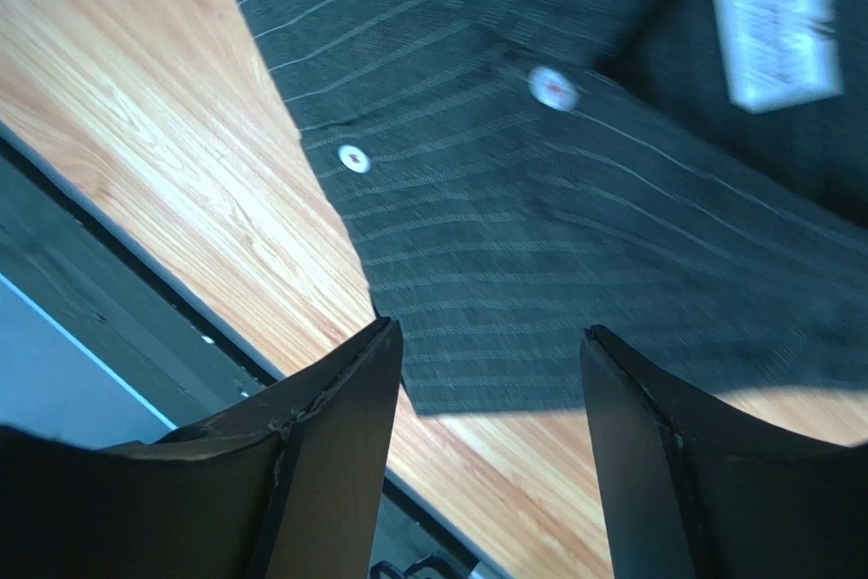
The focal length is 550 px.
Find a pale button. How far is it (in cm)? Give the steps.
Location: (553, 90)
Opposite edges: (529, 73), (575, 104)
Size in pixels = √((575 - 529)² + (104 - 73)²) = 55 px
Actual size ≈ 1.6 cm
Depth = focal length × actual size / size in pixels = 550 × 1.6 / 55 = 16.0 cm
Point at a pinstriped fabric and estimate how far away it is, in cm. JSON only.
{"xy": [545, 221], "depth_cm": 18.9}
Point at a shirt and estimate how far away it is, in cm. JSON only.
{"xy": [795, 244], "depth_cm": 15.0}
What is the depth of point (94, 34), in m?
0.270
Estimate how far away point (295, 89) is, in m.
0.194
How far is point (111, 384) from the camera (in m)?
0.439
